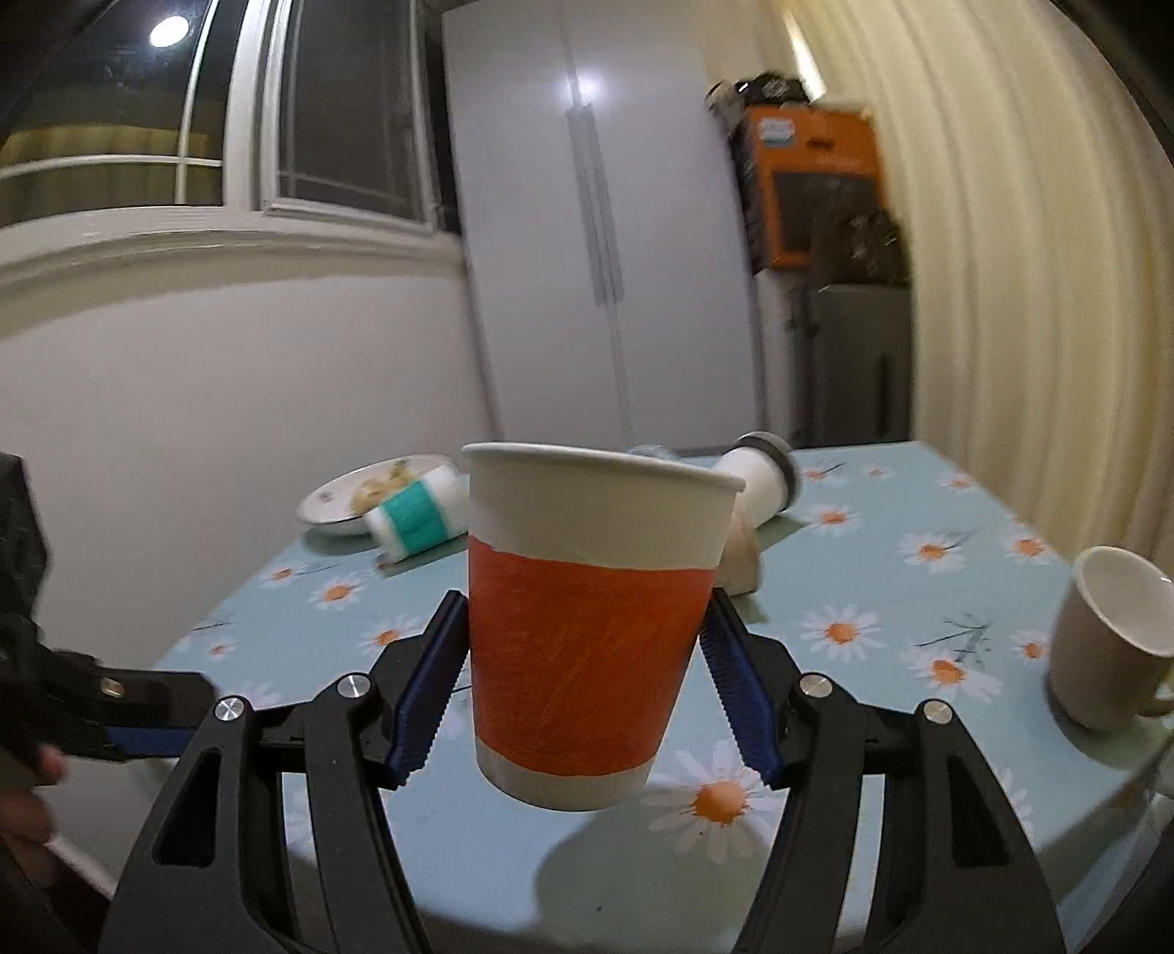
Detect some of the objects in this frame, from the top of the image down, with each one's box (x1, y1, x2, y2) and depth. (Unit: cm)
white cabinet: [444, 0, 760, 449]; 142.8 cm
gray refrigerator: [791, 285, 914, 447]; 96.9 cm
white plate: [297, 454, 452, 536]; 52.7 cm
teal and white cup: [364, 465, 469, 562]; 39.4 cm

